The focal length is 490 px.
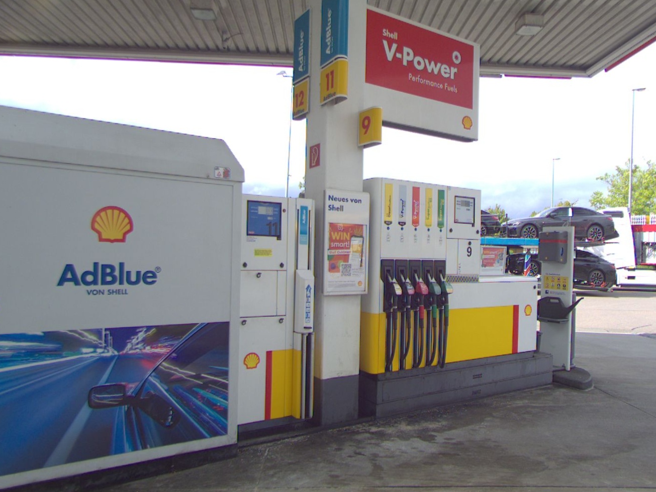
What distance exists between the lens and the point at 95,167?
3158mm

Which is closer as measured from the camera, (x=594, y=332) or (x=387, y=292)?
(x=387, y=292)

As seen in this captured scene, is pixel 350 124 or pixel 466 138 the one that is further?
pixel 466 138

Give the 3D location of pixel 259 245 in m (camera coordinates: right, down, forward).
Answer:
(-0.54, -0.01, 3.90)

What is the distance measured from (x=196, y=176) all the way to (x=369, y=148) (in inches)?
59.5

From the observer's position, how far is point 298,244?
406cm

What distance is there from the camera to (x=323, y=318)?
4.19 m

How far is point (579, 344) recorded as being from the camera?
27.3ft

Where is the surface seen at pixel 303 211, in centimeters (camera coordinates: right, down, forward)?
(-20, -28, 408)

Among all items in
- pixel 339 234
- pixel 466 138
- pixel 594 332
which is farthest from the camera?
pixel 594 332

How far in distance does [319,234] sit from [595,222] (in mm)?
20132

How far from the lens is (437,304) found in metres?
4.73

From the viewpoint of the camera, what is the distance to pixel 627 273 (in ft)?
75.6

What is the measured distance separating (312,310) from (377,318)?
60 cm

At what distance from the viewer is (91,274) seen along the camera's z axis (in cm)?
317

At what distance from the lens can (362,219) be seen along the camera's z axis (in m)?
4.41

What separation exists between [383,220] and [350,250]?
0.41 meters

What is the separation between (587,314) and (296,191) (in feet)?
36.7

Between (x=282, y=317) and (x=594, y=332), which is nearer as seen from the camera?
(x=282, y=317)

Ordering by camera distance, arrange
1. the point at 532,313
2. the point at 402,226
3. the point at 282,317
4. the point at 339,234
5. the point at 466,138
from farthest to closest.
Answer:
the point at 532,313, the point at 466,138, the point at 402,226, the point at 339,234, the point at 282,317

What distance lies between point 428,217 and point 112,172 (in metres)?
2.85

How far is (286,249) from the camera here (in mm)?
3984

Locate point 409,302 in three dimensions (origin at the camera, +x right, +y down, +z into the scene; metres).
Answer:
(0.77, 0.51, 4.55)
